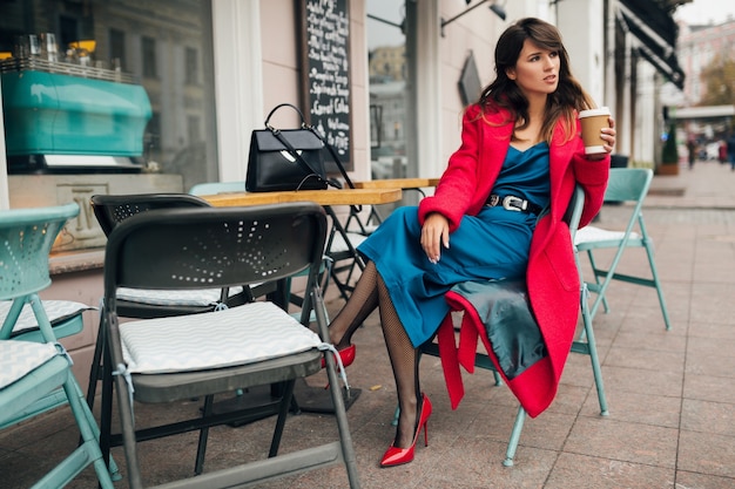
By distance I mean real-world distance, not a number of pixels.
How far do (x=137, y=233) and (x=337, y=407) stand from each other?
0.63 meters

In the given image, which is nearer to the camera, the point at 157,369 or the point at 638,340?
the point at 157,369

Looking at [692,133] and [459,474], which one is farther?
[692,133]

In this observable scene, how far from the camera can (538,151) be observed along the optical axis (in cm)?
256

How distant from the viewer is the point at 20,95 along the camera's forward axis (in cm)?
339

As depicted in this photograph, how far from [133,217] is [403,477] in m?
1.28

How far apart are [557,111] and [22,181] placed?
253 centimetres

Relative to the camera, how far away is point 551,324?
2.30 m

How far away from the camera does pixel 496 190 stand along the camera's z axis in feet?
8.57

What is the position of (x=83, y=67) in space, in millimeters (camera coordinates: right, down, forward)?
(-1582, -989, 3803)

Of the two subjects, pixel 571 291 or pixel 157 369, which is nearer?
pixel 157 369

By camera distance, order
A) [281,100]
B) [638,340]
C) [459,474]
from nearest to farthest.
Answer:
[459,474]
[638,340]
[281,100]

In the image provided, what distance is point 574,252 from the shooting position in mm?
2582

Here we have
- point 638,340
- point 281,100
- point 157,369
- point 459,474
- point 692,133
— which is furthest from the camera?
point 692,133

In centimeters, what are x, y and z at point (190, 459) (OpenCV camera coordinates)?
(-63, 77, 244)

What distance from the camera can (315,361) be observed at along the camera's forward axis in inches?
65.5

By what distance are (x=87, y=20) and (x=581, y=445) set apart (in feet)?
11.3

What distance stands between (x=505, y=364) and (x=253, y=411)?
85 centimetres

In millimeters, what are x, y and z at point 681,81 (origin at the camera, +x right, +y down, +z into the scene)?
(11875, -6171, 25766)

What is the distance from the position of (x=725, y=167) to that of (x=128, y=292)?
42.0 metres

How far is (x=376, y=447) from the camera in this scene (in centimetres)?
248

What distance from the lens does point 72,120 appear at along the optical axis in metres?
3.69

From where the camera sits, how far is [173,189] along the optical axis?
426 centimetres
